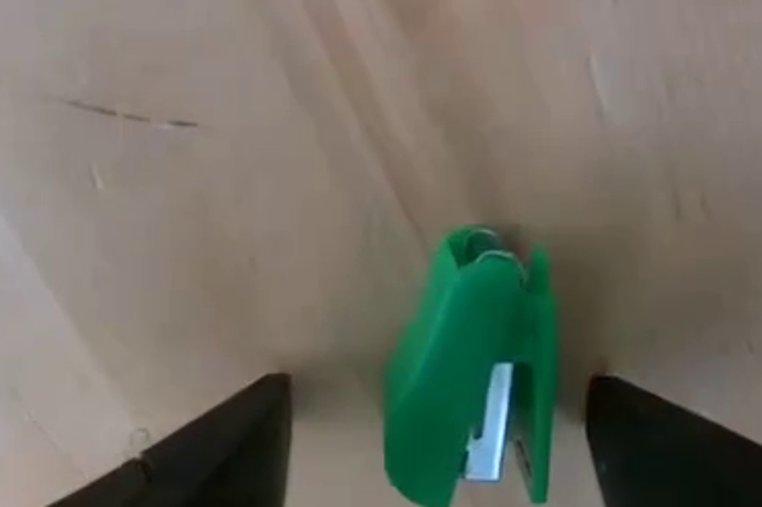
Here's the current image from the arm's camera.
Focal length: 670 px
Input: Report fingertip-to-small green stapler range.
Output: 0.019 m
